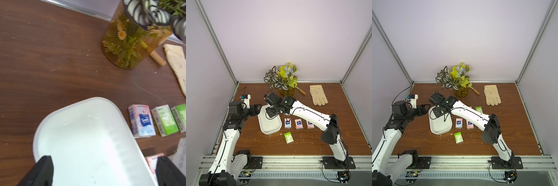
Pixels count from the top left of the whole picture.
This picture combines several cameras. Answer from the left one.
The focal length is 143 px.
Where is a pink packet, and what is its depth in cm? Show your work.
Position in the image: (141, 120)
Edge pixels: (131, 123), (151, 118)
Size in pixels = sqrt((151 - 131)^2 + (123 - 118)^2) = 21 px
True size: about 5.5 cm
Depth = focal length * true size / size in pixels = 143 * 5.5 / 21 = 37.5 cm
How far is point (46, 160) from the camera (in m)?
0.086
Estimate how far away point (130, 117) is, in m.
0.376
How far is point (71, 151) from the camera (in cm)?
27.5
